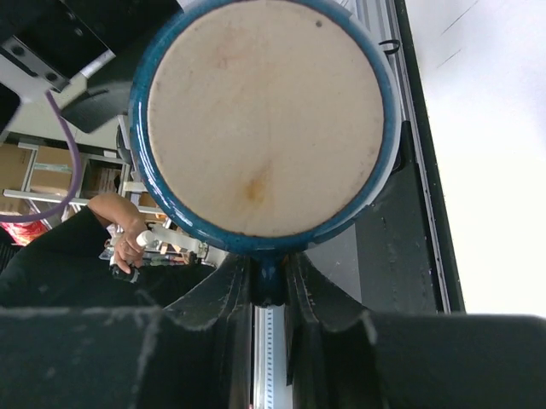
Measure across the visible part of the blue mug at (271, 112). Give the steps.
True span ≈ 8.2 cm
Endpoints: (171, 218), (358, 22)
Span in the image = sqrt((358 - 171)^2 + (218 - 22)^2) = 271 px
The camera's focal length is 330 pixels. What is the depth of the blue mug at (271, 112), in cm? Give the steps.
Distance = focal length * true span / span in the image = 330 * 8.2 / 271 = 10.0 cm
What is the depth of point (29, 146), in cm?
291.2
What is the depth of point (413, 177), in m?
0.421
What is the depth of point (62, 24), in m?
0.188
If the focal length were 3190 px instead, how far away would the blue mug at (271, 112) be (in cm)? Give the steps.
Distance = focal length * true span / span in the image = 3190 * 8.2 / 271 = 96.5 cm
